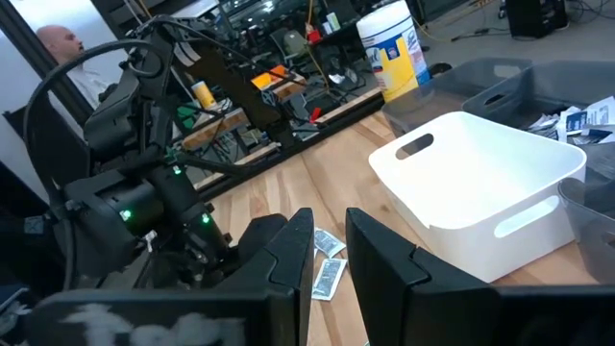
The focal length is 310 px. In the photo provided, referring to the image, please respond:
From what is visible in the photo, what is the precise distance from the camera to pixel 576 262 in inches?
10.36

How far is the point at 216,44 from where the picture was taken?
487 mm

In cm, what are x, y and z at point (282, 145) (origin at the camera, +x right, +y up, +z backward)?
(-5.9, 6.9, -79.0)

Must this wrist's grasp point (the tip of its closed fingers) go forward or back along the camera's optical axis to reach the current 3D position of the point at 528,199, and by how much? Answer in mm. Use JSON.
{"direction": "forward", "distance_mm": 132}

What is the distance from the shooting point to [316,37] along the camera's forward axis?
3.654m

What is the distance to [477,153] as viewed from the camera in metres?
0.399

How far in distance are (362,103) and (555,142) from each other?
1.933ft

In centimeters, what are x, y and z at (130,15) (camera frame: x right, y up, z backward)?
(-166.5, 148.7, -293.6)

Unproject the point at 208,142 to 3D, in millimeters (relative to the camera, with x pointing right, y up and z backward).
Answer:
(-574, 178, -1833)

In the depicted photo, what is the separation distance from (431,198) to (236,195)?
465 mm

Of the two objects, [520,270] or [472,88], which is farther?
[472,88]

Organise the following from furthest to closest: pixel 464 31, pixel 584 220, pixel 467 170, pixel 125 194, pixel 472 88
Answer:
pixel 464 31 > pixel 472 88 > pixel 467 170 > pixel 125 194 > pixel 584 220

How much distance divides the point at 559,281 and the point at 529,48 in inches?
130.86

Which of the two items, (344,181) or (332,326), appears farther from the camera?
(344,181)

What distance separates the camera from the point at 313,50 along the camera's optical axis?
368.8 centimetres

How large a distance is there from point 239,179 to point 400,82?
442 millimetres

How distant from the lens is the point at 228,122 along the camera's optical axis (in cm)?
182.8

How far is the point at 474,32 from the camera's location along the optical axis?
3.849 metres

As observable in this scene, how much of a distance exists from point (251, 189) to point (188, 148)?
123.6 centimetres

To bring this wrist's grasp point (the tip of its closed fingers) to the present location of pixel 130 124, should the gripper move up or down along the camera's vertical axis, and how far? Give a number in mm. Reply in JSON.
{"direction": "up", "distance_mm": 65}

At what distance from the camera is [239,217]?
63.3 centimetres

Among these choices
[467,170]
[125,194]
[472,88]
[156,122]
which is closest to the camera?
[125,194]

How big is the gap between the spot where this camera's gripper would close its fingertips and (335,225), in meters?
0.360

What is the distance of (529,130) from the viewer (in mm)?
387

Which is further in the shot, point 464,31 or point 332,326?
point 464,31

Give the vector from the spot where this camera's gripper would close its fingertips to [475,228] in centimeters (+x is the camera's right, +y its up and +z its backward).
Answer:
(12.1, -2.5, -13.5)

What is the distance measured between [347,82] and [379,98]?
112.89 inches
